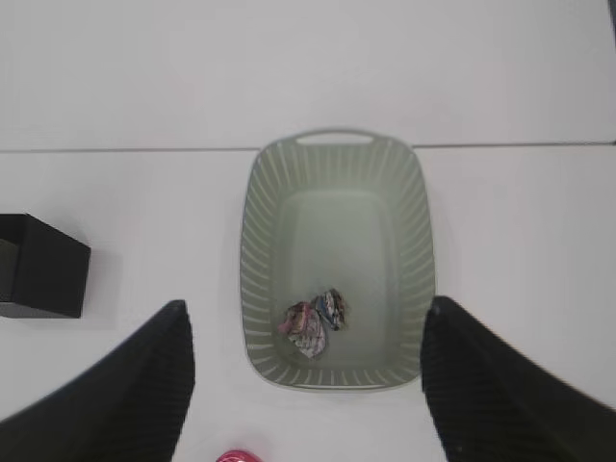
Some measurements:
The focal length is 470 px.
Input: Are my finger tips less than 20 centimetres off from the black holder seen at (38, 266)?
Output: No.
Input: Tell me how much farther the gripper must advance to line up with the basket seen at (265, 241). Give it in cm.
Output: 30.8
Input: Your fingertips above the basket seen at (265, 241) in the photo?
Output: No.
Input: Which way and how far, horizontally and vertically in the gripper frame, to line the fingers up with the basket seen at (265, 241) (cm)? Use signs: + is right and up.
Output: (-3.4, -14.2)
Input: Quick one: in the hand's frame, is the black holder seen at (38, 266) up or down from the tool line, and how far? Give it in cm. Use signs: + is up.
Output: -14.4
